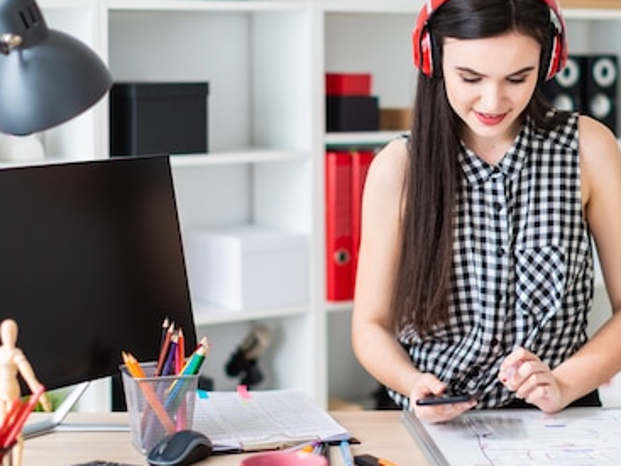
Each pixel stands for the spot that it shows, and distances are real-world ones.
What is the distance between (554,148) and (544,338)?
0.99 ft

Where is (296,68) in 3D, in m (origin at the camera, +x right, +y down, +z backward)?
(-0.03, -0.40, -3.33)

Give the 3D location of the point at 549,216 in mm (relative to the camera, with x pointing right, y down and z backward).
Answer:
(375, -27, -2141)

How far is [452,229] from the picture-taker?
2.14 m

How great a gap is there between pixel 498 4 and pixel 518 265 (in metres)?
0.43

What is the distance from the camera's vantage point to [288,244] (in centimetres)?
330

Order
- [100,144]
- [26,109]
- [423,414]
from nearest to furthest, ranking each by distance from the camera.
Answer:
[26,109], [423,414], [100,144]

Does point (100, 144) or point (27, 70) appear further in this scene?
point (100, 144)

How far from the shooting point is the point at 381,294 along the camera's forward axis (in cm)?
213

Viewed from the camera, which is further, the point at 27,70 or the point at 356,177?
the point at 356,177

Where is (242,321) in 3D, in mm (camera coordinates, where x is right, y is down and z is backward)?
(-171, 223, -3493)

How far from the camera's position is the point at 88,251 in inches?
72.5

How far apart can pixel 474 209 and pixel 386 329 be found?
24 centimetres

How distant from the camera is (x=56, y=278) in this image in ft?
5.91

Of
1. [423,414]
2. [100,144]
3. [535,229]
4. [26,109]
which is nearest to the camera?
[26,109]

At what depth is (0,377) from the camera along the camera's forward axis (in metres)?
1.56

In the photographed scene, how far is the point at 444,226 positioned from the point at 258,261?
1.17 meters

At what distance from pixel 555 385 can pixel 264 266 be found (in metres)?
1.50

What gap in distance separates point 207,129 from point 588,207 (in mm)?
1294

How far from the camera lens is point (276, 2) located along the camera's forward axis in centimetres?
327

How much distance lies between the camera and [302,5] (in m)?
3.26

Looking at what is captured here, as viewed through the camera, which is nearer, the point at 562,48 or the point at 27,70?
the point at 27,70

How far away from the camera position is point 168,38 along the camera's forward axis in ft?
11.3
